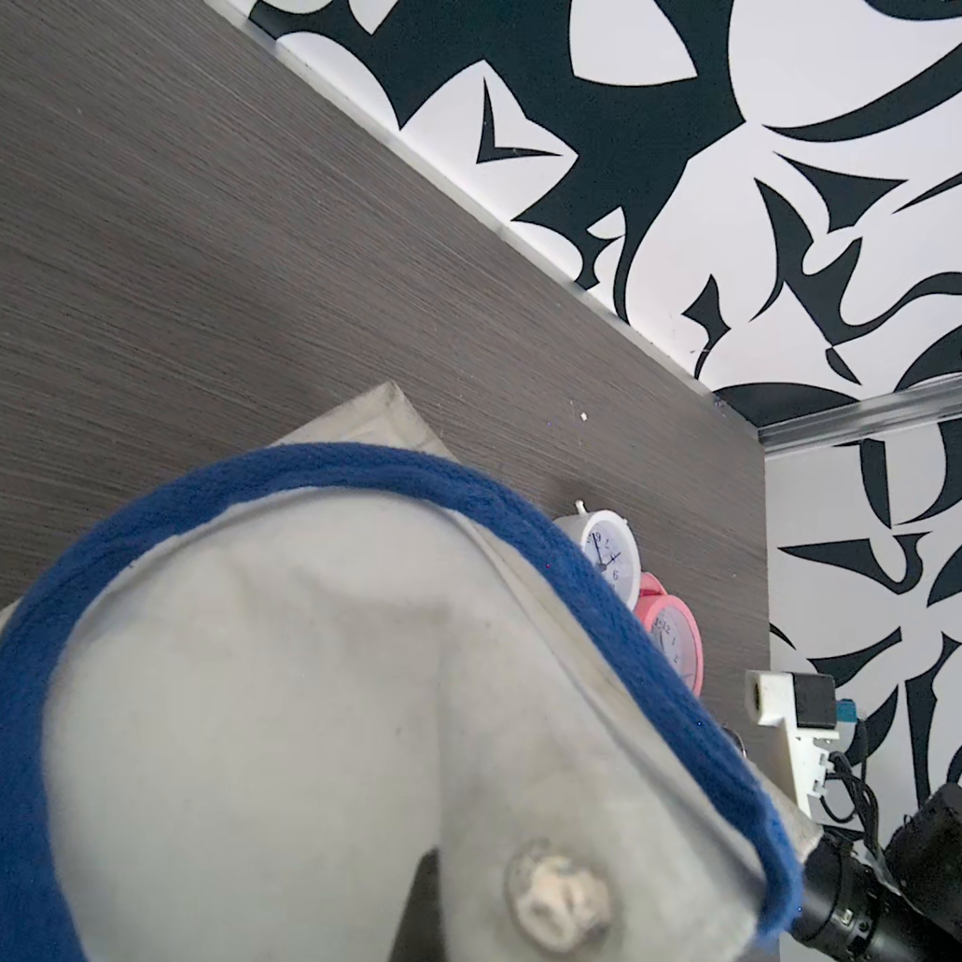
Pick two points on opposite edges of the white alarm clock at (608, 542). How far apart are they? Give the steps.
Actual size ≈ 8.6 cm
Opposite edges: (575, 504), (639, 579)
Size in the image = √((639 - 575)² + (579 - 504)²) = 99 px
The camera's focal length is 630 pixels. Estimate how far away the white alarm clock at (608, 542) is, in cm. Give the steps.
Depth = focal length · actual size / size in the image = 630 · 8.6 / 99 = 54.7 cm
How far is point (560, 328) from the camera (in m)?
0.580
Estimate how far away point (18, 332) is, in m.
0.286
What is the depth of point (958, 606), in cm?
71.7
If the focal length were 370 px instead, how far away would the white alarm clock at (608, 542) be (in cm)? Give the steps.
Depth = focal length · actual size / size in the image = 370 · 8.6 / 99 = 32.1 cm
